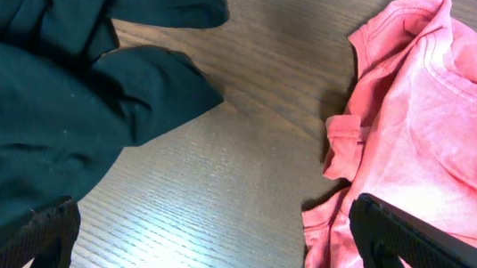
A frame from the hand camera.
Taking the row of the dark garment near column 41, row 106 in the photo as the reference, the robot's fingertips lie below it.
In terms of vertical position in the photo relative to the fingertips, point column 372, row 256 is further down.
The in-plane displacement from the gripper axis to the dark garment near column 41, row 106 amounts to 146 mm left and 33 mm down.
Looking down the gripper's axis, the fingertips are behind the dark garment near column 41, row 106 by 147 mm.
